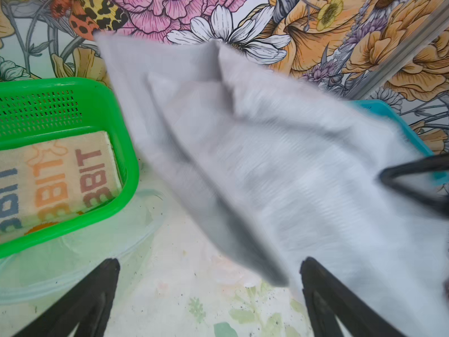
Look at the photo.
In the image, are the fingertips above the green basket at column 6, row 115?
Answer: No
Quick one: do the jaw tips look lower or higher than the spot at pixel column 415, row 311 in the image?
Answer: Higher
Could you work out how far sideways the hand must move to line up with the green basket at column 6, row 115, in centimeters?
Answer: Left: 35.5 cm
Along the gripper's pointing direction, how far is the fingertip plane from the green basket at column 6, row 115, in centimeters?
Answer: 27.5 cm
